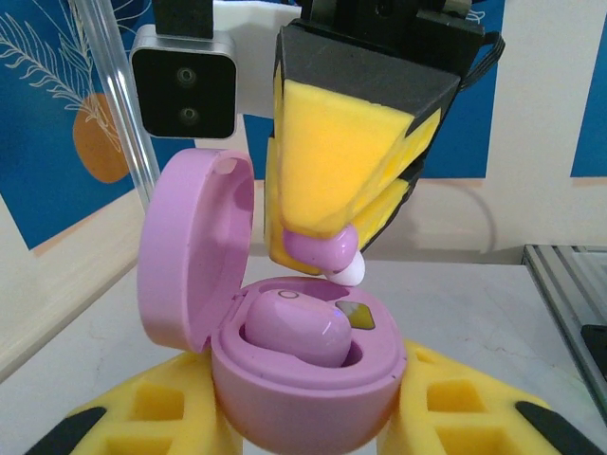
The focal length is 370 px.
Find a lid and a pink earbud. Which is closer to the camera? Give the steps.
Lid: at (207, 275), depth ≈ 8.9 cm
Pink earbud: at (294, 322), depth ≈ 6.9 cm
Comparison: 6.9 < 8.9
Answer: pink earbud
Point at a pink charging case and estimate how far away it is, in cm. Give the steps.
Pixel: (289, 405)
Opposite edges: (152, 196), (372, 437)
Size in the image = √((372 − 152)² + (437 − 196)²) = 326 px
Actual size ≈ 5.7 cm
Depth = focal length × actual size ÷ size in the image = 370 × 5.7 ÷ 326 = 6.5 cm
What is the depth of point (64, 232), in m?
0.606
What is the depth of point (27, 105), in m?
0.547
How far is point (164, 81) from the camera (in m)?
0.151
